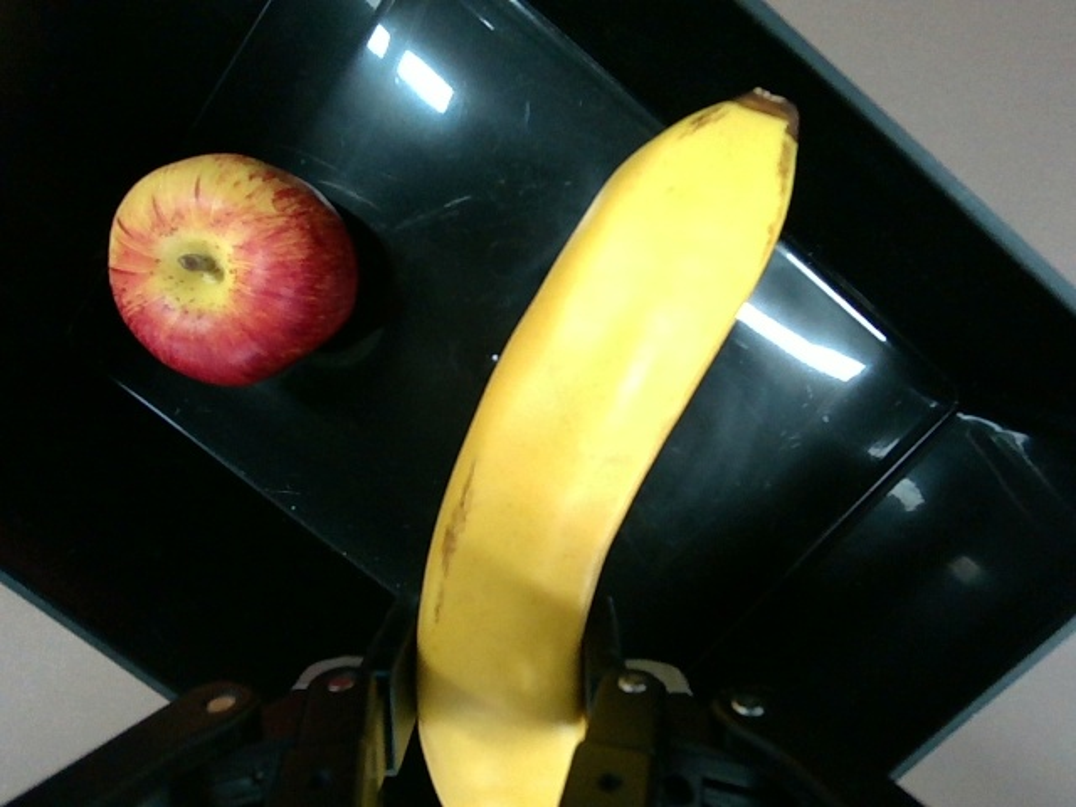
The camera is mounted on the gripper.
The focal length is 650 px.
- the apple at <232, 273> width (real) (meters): 0.073
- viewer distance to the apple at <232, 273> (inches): 7.6
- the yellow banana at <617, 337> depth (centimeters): 11.7
